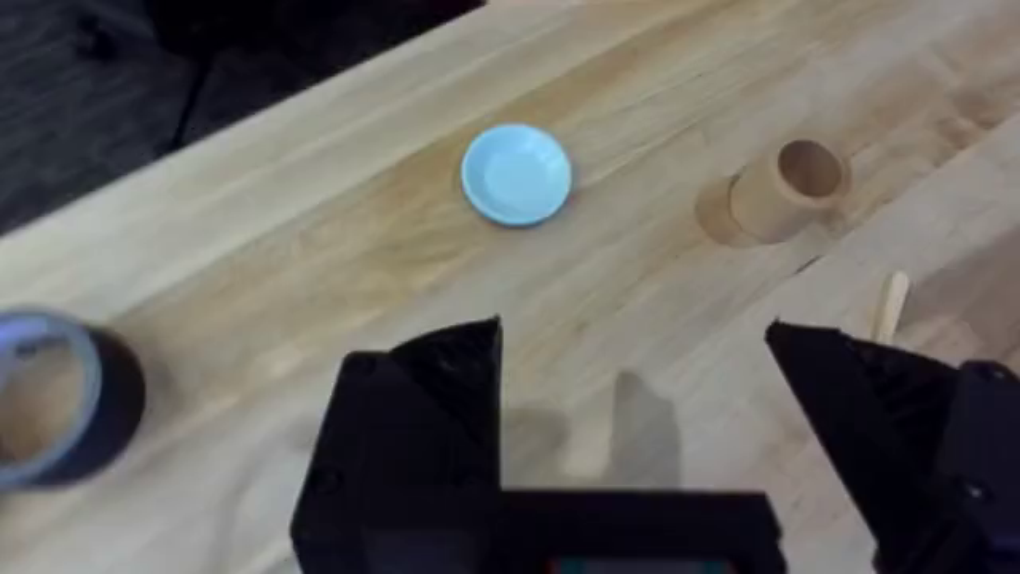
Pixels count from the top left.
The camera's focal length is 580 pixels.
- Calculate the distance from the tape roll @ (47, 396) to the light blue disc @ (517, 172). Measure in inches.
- Close to 13.2 in.
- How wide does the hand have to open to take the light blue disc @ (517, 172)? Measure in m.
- Just about 0.082 m.
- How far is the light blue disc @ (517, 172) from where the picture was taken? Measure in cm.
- It's about 42.9 cm away.
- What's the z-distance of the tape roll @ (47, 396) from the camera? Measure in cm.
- About 35.7 cm from the camera.
